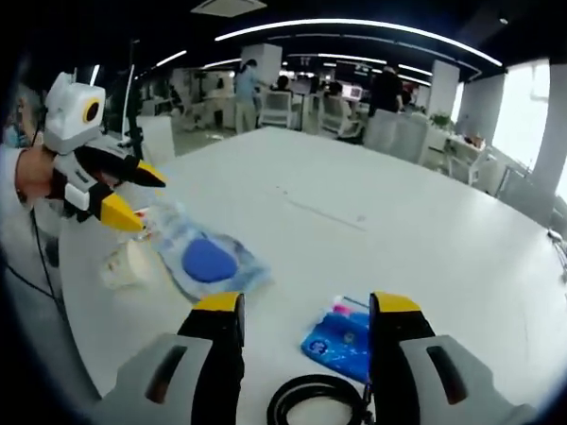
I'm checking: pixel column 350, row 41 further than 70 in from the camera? Yes.
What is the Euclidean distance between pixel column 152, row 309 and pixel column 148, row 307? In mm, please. 9 mm.
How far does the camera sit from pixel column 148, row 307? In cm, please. 23.2 cm.
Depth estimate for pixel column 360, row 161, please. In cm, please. 72.8 cm.
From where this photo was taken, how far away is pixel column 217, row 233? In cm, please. 36.6 cm.
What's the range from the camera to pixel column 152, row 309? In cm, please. 23.2 cm.
